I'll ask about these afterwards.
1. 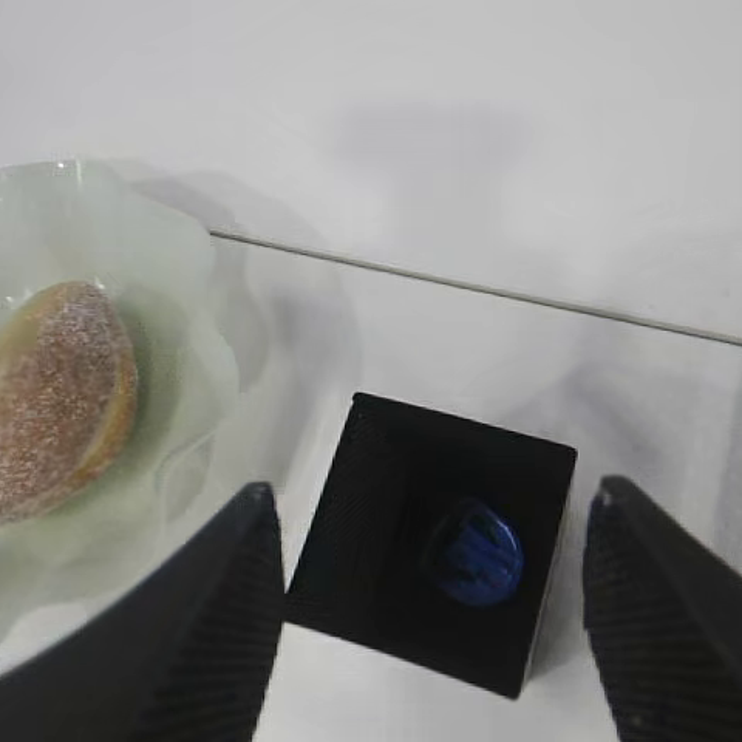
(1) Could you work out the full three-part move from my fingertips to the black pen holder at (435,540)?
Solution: 0.5 cm to the right / 12.8 cm down / 14.6 cm forward
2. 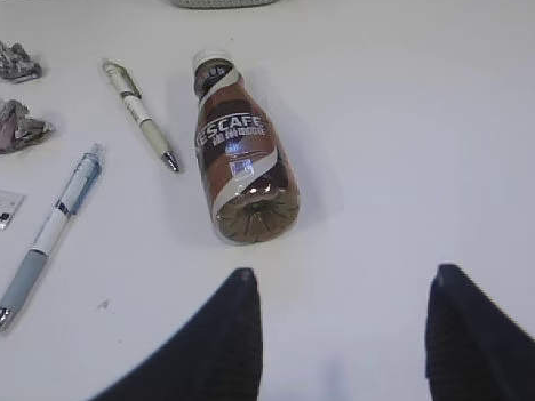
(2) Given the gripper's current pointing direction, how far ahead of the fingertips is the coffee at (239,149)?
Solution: 23.1 cm
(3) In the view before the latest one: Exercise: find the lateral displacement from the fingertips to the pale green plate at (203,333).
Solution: 9.3 cm to the left
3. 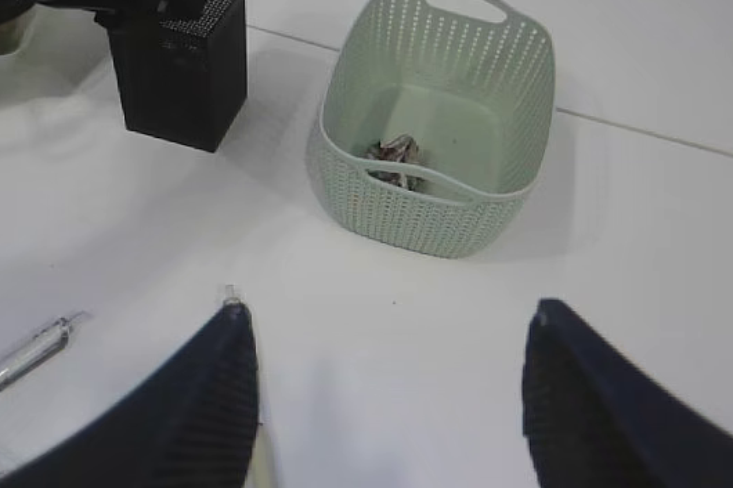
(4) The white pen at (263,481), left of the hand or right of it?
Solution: left
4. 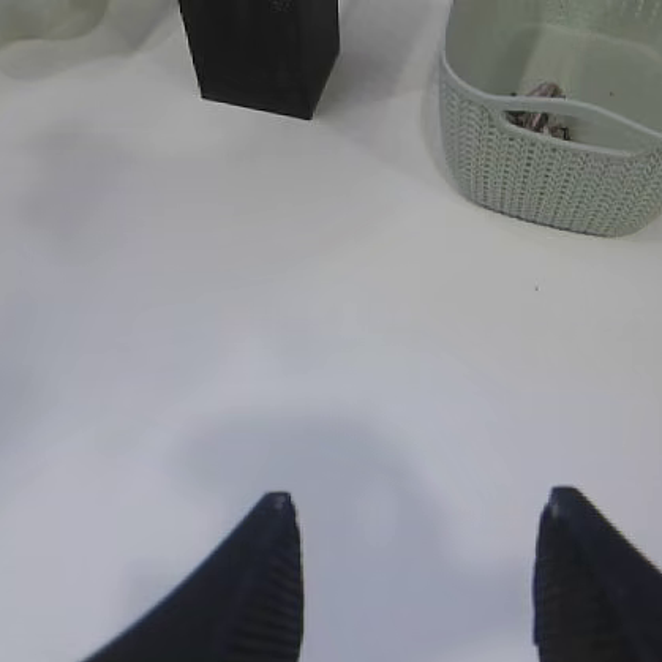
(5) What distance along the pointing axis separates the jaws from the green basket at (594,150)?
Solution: 27.5 cm
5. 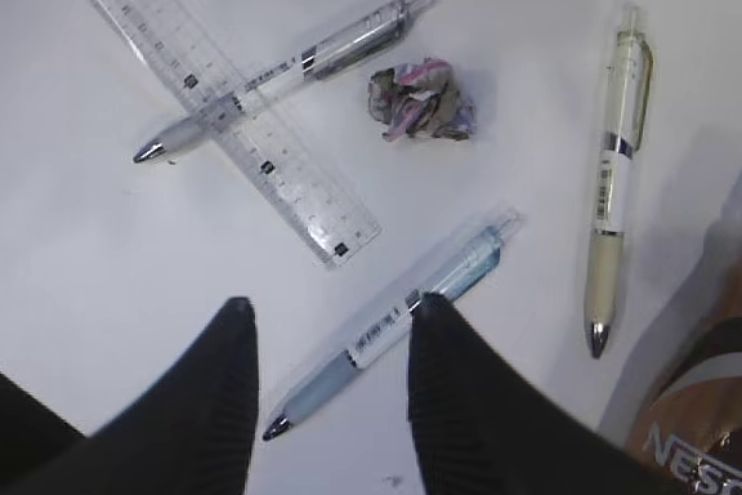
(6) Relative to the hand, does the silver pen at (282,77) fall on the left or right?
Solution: left
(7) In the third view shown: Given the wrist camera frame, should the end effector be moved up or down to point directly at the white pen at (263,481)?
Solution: down
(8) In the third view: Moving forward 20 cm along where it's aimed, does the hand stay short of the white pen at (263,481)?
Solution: no
